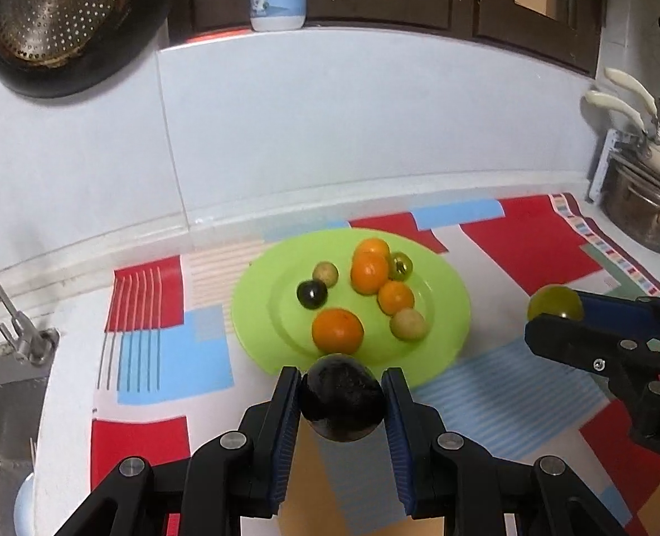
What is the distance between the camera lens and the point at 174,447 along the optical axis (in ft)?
0.68

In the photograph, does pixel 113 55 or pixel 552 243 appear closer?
pixel 113 55

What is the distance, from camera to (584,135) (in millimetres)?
470

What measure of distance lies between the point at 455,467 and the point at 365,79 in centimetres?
37.0

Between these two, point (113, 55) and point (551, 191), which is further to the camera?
point (551, 191)

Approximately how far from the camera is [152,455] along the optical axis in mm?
199

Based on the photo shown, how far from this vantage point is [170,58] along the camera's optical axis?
25.9 centimetres

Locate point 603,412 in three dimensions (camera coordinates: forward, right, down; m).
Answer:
(0.209, 0.241, 0.122)

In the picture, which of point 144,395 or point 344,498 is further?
point 144,395

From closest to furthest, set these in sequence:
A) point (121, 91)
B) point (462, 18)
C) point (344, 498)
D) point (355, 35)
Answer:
point (344, 498)
point (121, 91)
point (355, 35)
point (462, 18)

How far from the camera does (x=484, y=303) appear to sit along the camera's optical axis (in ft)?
1.06

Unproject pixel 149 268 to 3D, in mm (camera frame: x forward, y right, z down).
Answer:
(353, -206, -2)

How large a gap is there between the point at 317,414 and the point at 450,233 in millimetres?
373

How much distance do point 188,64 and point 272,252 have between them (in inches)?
8.55

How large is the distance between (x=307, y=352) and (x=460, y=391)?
127mm

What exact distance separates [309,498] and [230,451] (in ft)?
0.50

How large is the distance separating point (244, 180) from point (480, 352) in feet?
0.98

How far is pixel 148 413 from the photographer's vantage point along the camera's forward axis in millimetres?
228

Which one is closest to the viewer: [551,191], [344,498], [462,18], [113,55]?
[344,498]

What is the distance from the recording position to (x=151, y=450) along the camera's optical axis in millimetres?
202

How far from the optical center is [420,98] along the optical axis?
36.4 centimetres

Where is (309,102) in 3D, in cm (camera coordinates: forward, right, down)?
(33.4, -2.3, -17.7)

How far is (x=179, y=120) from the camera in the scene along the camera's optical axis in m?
0.30
